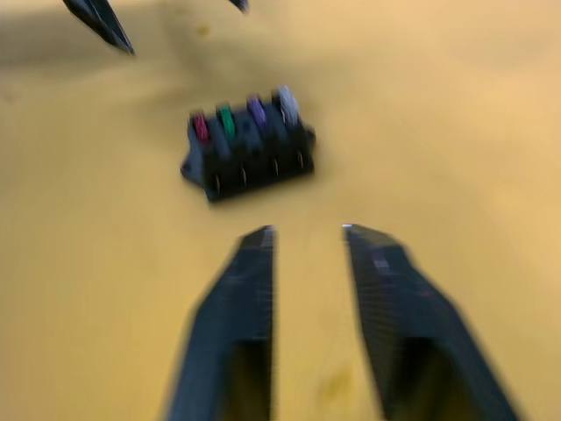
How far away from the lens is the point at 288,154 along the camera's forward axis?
19.4 centimetres

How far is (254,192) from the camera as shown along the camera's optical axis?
200 mm

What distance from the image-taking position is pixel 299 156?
7.67 inches

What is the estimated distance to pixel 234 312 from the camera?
0.210ft

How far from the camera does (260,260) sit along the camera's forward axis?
77mm

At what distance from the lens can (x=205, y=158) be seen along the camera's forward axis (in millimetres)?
179

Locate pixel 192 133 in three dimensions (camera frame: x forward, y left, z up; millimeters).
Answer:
(187, 47, 40)

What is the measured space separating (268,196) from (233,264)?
0.124 meters

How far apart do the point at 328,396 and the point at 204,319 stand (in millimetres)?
27

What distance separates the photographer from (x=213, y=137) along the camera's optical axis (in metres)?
0.184

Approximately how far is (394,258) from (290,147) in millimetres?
127

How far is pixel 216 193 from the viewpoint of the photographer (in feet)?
0.627

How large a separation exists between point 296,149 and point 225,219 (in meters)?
0.056

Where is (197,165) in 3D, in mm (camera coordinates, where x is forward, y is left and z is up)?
(187, 45, 23)

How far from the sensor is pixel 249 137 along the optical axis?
0.185 meters

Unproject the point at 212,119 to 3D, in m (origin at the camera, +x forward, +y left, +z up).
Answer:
(0.189, 0.037, 0.048)
